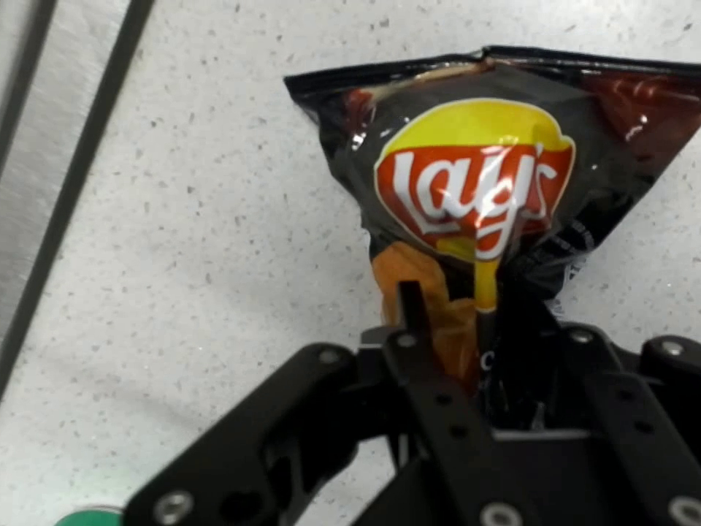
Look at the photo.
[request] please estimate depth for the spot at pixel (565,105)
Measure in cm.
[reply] About 13.6 cm from the camera.
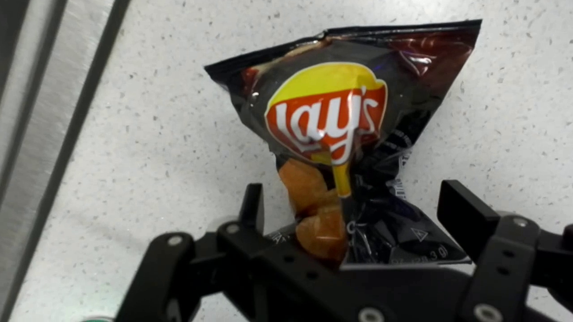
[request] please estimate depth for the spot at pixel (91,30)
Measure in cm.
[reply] About 18.3 cm from the camera.
